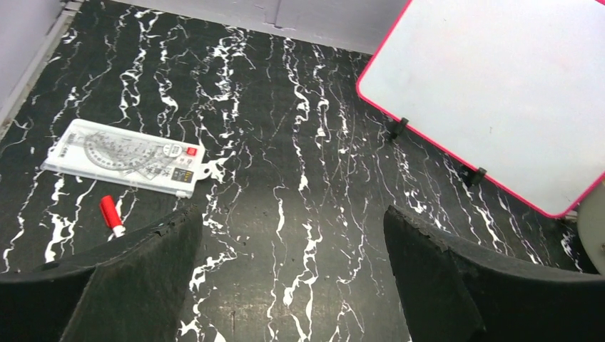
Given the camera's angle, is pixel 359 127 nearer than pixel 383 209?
No

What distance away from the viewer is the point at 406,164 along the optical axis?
20.96 inches

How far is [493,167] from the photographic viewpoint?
52.4 centimetres

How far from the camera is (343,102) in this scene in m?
0.577

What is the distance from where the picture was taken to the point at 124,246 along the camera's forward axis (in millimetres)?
89

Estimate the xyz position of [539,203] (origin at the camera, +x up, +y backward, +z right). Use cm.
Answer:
(-5.0, -51.7, 41.3)

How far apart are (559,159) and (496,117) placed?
0.396ft

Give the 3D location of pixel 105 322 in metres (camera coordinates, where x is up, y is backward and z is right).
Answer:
(-0.036, -0.073, -0.046)

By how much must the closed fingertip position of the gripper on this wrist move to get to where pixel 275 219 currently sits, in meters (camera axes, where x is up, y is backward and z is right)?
(-0.042, -0.261, -0.027)

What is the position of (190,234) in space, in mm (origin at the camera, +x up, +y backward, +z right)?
(-26, -132, -45)

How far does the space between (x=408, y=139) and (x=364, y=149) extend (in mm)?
103

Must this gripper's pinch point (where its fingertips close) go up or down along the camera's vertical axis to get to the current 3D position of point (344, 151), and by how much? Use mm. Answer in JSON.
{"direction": "up", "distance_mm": 55}

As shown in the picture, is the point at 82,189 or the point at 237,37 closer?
the point at 82,189

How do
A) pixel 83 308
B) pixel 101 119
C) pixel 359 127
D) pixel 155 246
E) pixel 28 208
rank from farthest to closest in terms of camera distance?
pixel 359 127, pixel 101 119, pixel 28 208, pixel 155 246, pixel 83 308

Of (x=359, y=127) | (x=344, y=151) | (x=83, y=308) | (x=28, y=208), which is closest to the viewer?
(x=83, y=308)

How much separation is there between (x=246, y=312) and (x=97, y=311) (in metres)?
0.297

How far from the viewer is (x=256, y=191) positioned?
0.426 m

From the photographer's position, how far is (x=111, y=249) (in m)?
0.087

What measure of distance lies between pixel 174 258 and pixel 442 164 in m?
0.543

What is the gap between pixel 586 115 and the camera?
1.563ft

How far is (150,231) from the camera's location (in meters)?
0.102

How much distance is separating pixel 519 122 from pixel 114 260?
0.600 meters

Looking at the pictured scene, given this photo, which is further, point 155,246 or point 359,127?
point 359,127

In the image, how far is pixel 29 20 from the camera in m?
0.472

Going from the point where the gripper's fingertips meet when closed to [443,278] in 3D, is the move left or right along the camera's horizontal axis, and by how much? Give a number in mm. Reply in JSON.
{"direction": "right", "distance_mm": 45}

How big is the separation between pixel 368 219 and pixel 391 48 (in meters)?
0.300

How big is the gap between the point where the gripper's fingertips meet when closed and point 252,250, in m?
0.248
